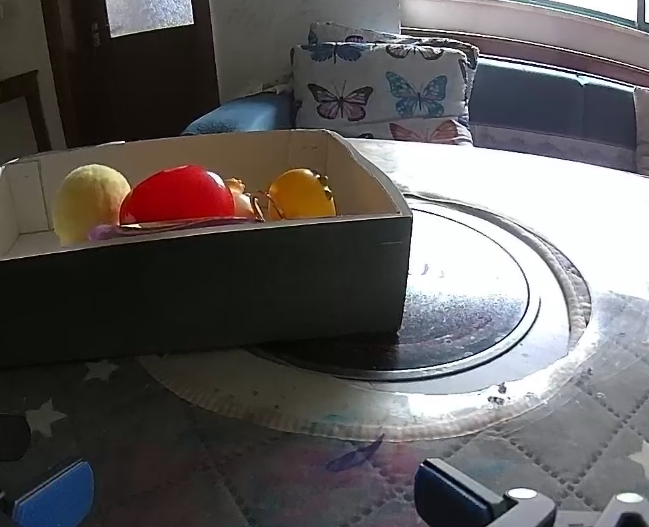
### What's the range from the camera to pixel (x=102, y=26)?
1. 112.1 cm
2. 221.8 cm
2. 221.8 cm

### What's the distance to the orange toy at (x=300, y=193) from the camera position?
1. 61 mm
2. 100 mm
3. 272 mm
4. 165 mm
3. 272 mm

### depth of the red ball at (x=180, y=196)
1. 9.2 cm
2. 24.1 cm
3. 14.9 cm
2. 24.1 cm

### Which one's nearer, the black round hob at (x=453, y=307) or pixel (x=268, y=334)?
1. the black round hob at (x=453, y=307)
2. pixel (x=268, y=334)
2. pixel (x=268, y=334)

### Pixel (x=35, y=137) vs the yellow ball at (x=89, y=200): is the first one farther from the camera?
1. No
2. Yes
2. Yes

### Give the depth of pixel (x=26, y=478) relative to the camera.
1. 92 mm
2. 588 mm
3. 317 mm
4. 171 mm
4. 171 mm

